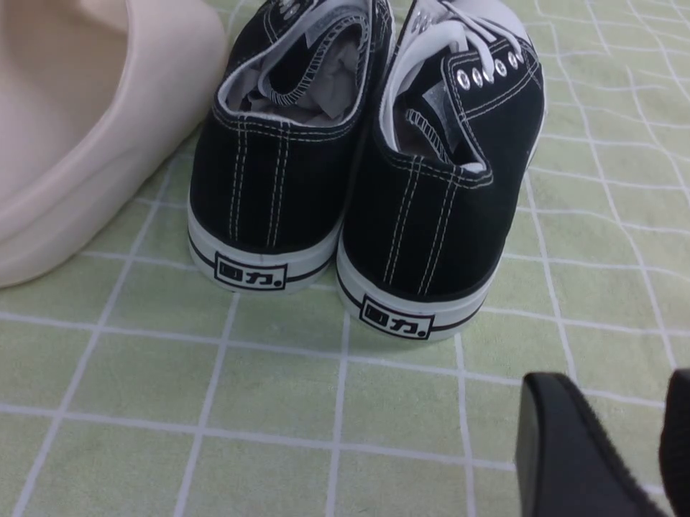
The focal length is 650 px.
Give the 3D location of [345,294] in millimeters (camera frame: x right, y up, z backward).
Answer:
(0, -15, -282)

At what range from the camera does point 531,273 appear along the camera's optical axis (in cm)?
32.5

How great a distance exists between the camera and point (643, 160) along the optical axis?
1.385 feet

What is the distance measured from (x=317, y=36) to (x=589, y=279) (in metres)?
0.179

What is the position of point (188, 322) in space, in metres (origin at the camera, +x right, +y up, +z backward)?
(-0.065, -0.026, -0.272)

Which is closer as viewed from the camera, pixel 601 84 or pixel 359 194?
pixel 359 194

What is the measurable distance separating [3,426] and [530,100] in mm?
224

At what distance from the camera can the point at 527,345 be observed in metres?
0.289

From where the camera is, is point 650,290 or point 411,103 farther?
point 650,290

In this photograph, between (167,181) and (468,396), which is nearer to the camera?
(468,396)

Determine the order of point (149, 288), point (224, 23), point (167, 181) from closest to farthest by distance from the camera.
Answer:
point (149, 288) < point (167, 181) < point (224, 23)

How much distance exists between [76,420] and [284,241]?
0.100 m

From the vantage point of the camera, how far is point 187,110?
0.347 meters

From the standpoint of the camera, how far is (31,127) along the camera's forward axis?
0.316 meters

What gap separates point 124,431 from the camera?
0.232m

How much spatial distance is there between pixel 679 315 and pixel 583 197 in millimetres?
93

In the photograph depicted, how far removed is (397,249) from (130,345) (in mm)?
112

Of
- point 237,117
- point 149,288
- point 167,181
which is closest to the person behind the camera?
point 237,117

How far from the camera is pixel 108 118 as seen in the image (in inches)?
11.34

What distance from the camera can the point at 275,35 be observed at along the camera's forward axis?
10.62 inches

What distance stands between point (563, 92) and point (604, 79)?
52 mm

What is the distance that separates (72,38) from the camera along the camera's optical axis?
1.245 feet

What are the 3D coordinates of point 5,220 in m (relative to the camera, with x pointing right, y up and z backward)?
(-0.129, 0.014, -0.253)
